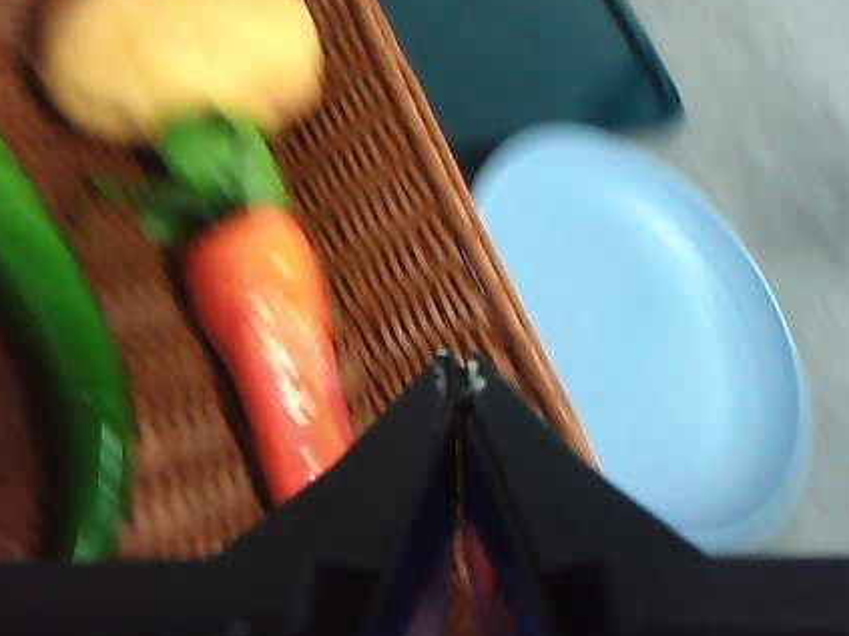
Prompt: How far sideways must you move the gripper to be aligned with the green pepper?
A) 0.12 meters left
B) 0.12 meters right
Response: A

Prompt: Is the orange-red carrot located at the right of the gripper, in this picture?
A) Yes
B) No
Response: B

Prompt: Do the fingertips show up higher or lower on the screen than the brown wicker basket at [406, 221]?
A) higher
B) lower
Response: B

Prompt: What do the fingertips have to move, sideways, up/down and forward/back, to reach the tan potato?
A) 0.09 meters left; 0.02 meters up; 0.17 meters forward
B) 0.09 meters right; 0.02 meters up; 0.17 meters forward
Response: A

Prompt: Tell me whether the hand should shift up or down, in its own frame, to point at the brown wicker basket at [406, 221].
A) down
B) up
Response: A

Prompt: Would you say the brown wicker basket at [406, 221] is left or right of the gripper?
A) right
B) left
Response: B

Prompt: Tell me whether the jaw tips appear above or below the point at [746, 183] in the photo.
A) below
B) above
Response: A

